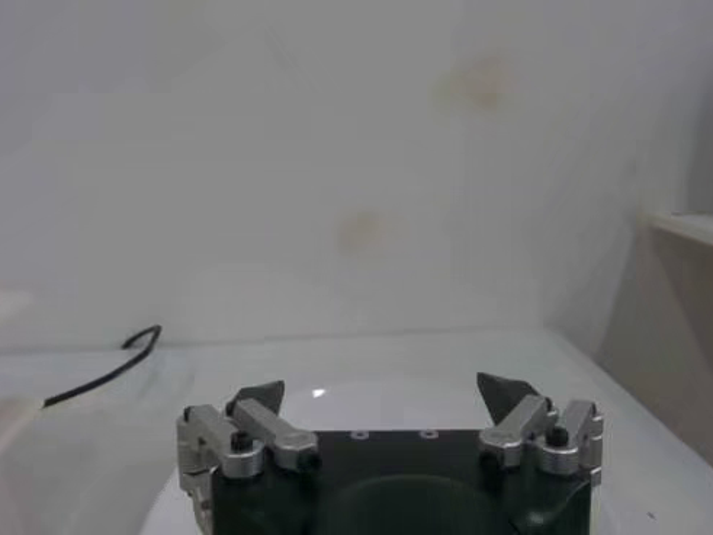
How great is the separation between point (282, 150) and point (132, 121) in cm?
17.7

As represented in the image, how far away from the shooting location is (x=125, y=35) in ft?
1.778

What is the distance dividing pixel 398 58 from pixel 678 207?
43.6 cm

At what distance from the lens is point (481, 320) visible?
2.195 ft

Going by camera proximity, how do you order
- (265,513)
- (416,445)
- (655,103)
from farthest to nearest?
(655,103), (416,445), (265,513)

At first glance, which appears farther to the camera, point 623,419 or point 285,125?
point 285,125

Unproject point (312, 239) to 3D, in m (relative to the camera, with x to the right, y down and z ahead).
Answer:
(-0.056, -0.036, 0.620)

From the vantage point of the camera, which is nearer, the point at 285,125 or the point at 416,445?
the point at 416,445

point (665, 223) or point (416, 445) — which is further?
point (665, 223)

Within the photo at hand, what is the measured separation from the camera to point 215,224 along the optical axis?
606mm

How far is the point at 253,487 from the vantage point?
137 millimetres

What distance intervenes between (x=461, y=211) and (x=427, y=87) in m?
0.159

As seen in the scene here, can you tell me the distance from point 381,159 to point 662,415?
597 millimetres

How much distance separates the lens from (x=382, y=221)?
0.622 meters

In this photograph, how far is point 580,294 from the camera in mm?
673

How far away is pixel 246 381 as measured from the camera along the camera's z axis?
21.55 inches

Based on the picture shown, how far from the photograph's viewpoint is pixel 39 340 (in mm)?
629

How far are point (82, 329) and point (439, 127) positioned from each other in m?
0.531

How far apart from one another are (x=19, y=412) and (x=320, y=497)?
217mm

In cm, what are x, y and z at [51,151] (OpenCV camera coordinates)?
(-36.2, -13.7, 57.0)

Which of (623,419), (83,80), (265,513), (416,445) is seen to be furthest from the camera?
(83,80)

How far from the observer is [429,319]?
0.662 meters

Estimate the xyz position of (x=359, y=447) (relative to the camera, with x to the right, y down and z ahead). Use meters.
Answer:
(0.001, 0.059, 0.156)
